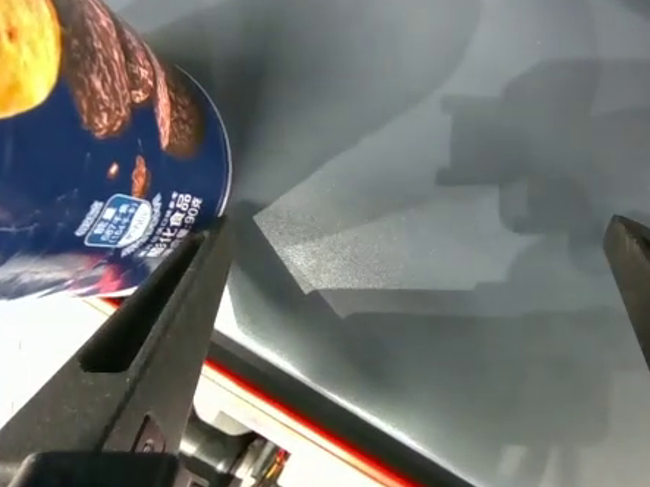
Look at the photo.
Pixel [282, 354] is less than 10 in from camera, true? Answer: yep
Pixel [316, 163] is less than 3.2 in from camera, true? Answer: nope
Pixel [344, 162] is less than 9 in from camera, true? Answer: yep
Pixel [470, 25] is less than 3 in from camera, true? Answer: nope
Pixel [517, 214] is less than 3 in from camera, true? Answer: nope
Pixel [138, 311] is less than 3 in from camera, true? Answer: nope
